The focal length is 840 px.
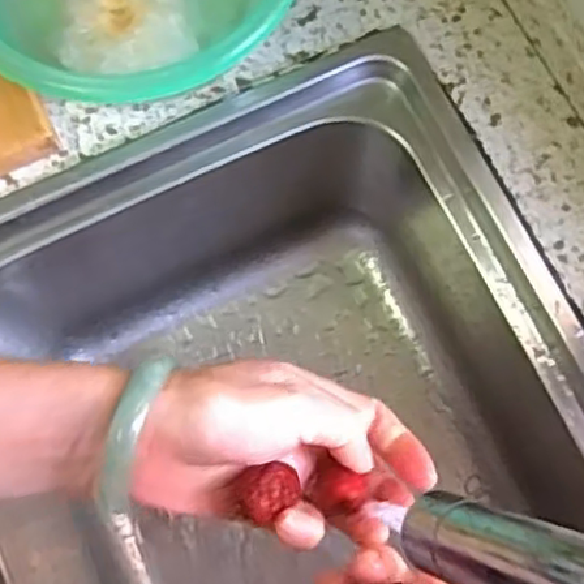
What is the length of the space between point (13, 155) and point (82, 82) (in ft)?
0.255

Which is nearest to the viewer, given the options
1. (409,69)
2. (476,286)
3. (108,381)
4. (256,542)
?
(108,381)

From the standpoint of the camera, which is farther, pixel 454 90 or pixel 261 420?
pixel 454 90

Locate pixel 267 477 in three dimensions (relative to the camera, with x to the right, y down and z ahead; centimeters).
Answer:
(-1.0, 7.7, 36.2)

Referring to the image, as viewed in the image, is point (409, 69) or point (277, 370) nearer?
point (277, 370)

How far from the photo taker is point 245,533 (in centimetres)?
69.3

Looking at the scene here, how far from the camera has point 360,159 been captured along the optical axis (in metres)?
0.616

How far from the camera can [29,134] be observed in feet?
1.746

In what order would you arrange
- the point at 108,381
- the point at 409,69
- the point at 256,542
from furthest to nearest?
the point at 256,542, the point at 409,69, the point at 108,381

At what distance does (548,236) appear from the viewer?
525 millimetres

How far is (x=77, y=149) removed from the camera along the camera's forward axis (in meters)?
0.556

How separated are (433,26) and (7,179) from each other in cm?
30.1

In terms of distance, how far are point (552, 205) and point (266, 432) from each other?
10.90 inches

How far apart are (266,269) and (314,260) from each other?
0.138 feet

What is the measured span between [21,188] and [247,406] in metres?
0.285

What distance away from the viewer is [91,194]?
0.549 meters

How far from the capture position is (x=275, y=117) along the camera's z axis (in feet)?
1.832

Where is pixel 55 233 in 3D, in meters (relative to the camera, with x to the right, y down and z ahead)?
(-0.152, -0.038, 0.554)

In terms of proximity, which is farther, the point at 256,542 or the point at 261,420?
the point at 256,542

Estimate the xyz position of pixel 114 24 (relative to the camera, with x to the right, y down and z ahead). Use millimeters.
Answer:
(-112, -169, 530)

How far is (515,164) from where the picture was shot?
1.762ft

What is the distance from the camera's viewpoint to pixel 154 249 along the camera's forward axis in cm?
63.9

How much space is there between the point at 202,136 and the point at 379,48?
133mm
